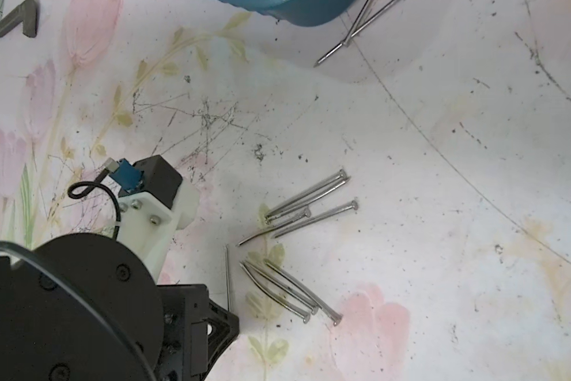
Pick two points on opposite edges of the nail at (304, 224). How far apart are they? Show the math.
Physical size: about 7.0 cm
Edge pixels: (274, 237), (358, 204)
Size in the image = sqrt((358 - 274)^2 + (237 - 204)^2) = 90 px
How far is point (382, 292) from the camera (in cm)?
25.8
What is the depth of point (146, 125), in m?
0.399
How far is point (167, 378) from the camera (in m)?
0.222
